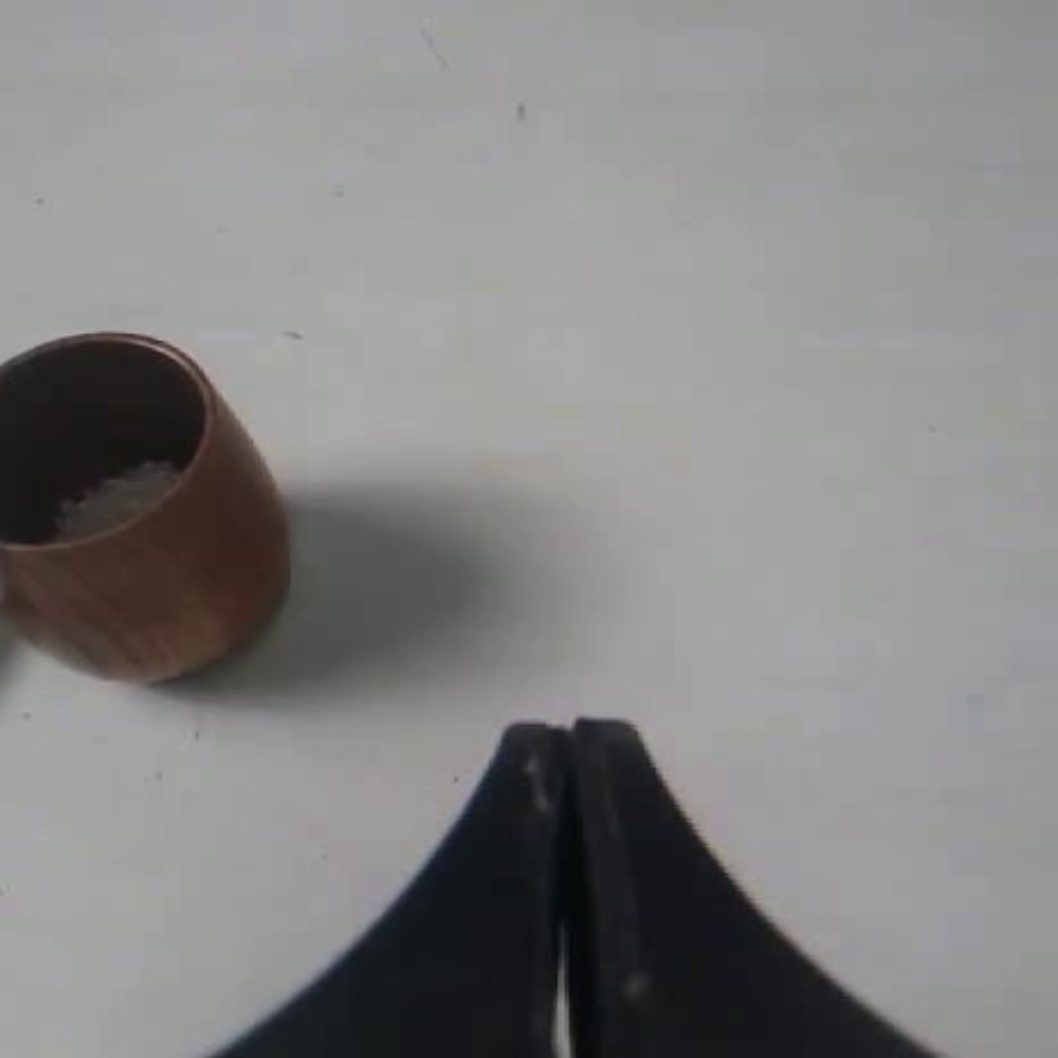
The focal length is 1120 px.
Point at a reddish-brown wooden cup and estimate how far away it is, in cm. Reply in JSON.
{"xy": [142, 599], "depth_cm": 27.3}
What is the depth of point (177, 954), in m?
0.280
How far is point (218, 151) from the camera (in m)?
0.451
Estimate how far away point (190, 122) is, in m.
0.461
